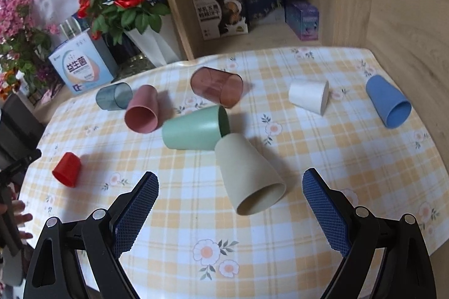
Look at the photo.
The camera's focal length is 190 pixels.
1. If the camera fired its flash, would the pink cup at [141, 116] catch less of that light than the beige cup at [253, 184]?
yes
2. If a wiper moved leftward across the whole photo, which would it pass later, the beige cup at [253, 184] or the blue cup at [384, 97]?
the beige cup
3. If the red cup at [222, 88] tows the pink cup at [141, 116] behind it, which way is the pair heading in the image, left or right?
right
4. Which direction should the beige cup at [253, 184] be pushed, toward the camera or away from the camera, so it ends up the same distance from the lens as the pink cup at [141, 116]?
away from the camera
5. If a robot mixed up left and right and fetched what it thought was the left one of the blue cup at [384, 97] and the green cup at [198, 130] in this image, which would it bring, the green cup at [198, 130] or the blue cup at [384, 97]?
the blue cup
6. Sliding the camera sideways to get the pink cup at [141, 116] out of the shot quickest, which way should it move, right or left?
right
